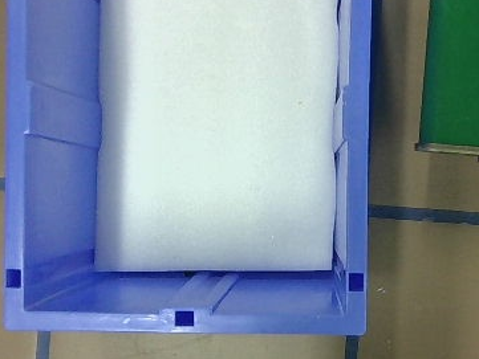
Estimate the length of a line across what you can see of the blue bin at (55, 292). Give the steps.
True size ≈ 20.1 cm
Edges: (8, 101), (367, 105)
Size in pixels = √((367 - 8)² + (105 - 101)²) = 359 px
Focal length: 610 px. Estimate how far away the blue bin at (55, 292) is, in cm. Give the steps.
Distance = focal length · true size / size in pixels = 610 · 20.1 / 359 = 34.2 cm
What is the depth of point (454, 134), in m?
0.407
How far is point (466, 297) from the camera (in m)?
0.481
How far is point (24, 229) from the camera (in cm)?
34.3
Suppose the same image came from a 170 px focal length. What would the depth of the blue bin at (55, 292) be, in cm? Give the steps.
Distance = focal length · true size / size in pixels = 170 · 20.1 / 359 = 9.5 cm
